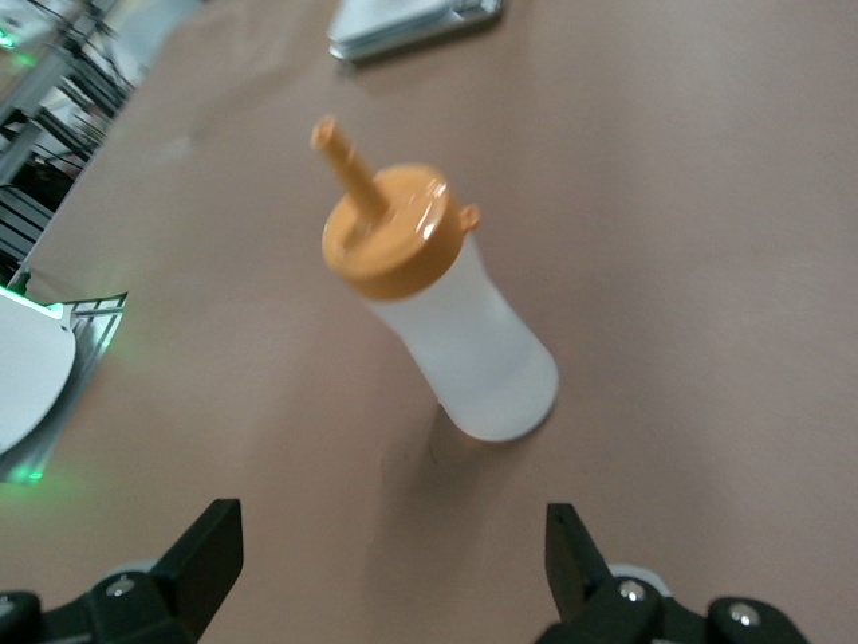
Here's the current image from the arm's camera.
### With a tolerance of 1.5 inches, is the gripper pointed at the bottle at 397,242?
No

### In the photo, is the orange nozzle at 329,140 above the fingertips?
Yes

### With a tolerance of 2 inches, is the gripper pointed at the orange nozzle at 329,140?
No

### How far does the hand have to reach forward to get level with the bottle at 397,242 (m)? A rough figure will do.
About 0.03 meters

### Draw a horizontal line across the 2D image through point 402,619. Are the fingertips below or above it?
Above

